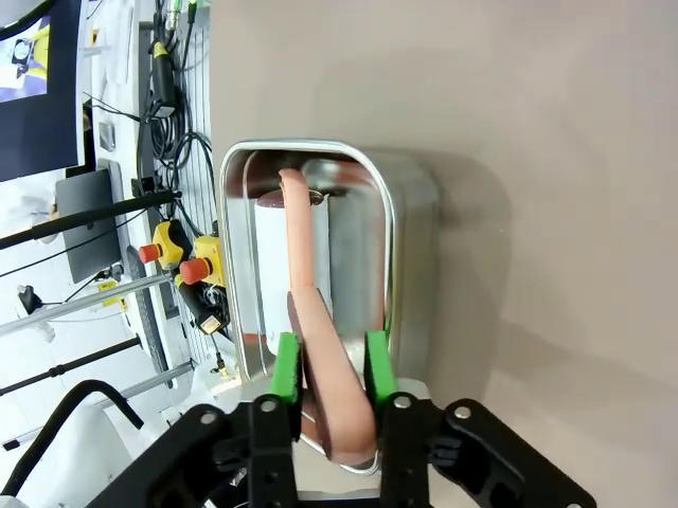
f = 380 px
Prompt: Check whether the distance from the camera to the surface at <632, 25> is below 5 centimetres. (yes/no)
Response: no

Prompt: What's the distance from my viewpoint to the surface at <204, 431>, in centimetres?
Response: About 9.3 centimetres from the camera.

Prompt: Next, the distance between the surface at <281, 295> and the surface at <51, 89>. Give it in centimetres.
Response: 90.0 centimetres or so.

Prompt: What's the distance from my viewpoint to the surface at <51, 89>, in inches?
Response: About 26.3 inches.

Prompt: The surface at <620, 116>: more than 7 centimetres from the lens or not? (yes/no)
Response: yes

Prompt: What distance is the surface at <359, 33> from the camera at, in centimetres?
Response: The camera is 19.4 centimetres from the surface at <359, 33>.

